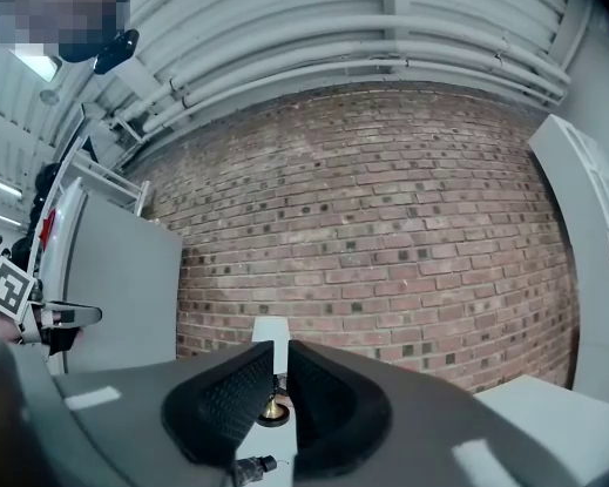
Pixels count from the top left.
sensor-to-point (365,181) distance = 29.7 inches.
dist point (365,181) to point (318,174) = 8.3 inches.
distance from camera to point (124,254) = 17.8 inches.
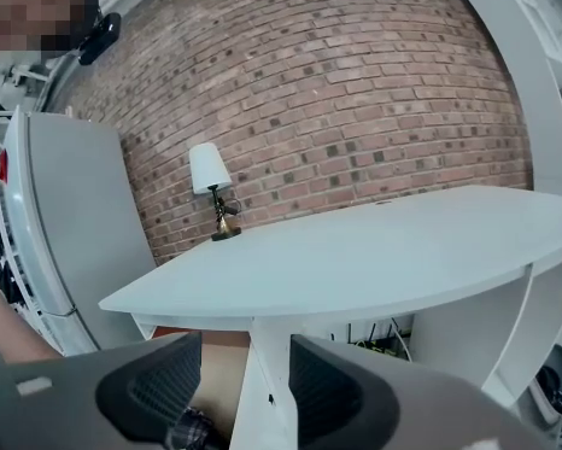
sensor-to-point (262,261) distance = 13.2 inches.
dist point (150,240) to point (146,173) = 15.2 inches.
distance from camera to point (229,395) = 10.9 inches.
